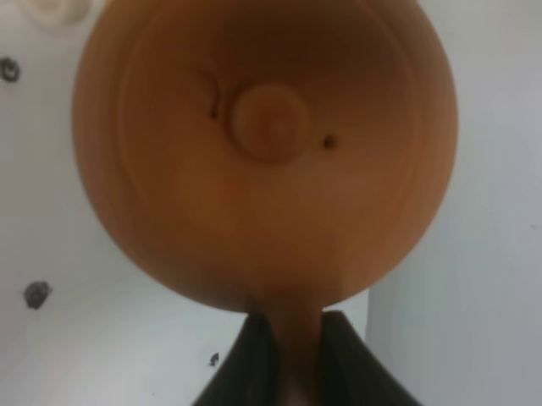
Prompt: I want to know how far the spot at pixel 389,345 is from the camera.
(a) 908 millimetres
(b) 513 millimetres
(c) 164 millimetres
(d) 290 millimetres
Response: b

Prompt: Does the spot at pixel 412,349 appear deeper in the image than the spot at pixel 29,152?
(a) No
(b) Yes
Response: b

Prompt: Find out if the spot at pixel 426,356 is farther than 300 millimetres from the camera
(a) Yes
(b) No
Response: a

